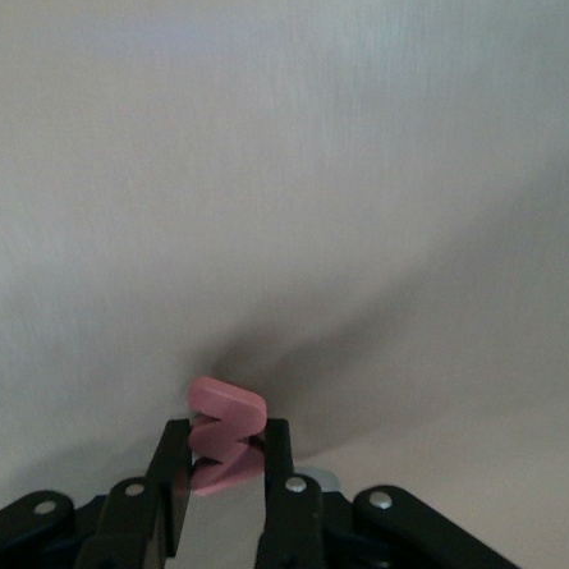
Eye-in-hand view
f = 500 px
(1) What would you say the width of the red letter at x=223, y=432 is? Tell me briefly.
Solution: Maybe 2.1 cm.
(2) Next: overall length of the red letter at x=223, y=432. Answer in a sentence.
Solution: I'd say 3.2 cm.
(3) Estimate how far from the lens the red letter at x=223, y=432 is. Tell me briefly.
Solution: Roughly 14.4 cm from the viewpoint.
